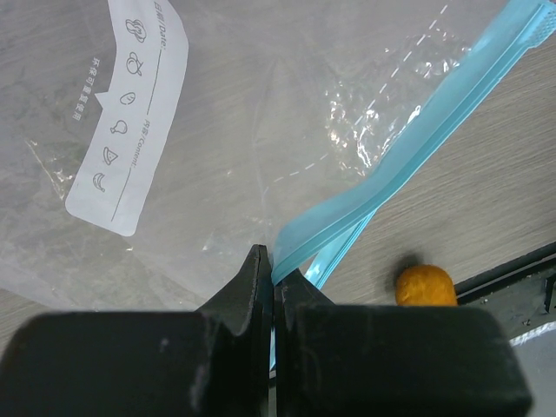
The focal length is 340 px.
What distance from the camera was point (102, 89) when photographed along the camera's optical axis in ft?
0.708

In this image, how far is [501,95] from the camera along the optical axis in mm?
290

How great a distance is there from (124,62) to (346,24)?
0.149m

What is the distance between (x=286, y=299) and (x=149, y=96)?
0.190 metres

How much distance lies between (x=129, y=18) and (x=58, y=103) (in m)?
0.070

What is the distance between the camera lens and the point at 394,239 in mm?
334

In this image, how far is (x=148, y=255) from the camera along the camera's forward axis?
27.6 centimetres

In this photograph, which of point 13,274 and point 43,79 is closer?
point 43,79

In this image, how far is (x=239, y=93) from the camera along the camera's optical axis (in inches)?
9.33

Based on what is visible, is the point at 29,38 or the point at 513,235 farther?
the point at 513,235

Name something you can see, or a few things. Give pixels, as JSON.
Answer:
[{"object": "zipper", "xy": [417, 148]}]

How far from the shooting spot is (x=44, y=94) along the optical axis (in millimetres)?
209

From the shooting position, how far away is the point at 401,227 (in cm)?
32.9

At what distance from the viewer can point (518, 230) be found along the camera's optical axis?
14.76 inches

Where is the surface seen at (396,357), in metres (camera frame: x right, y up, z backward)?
(0.011, -0.014, -0.031)

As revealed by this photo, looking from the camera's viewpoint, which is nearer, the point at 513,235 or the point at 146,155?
the point at 146,155

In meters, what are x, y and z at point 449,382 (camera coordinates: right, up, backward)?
(0.015, -0.015, -0.030)

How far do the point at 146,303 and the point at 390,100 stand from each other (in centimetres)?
26.6
